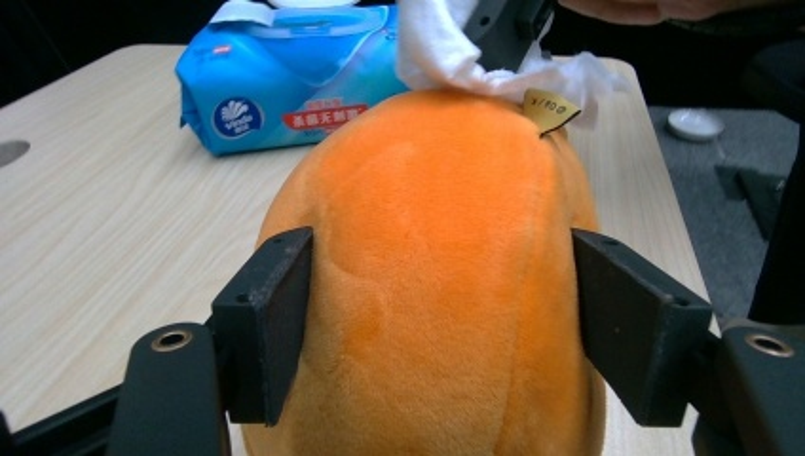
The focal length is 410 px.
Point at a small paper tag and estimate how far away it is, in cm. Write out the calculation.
Pixel: (549, 109)
Edges: (532, 119), (561, 95)
Size in pixels = sqrt((561 - 532)^2 + (119 - 95)^2) = 38 px
True size ≈ 1.0 cm
Distance from the camera = focal length * true size / size in pixels = 410 * 1.0 / 38 = 10.8 cm
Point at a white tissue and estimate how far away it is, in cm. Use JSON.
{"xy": [437, 59], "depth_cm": 10.1}
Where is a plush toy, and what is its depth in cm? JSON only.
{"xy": [439, 194], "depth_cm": 8.3}
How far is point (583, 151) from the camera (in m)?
0.290
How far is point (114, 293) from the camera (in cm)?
22.4
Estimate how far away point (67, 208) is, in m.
0.283
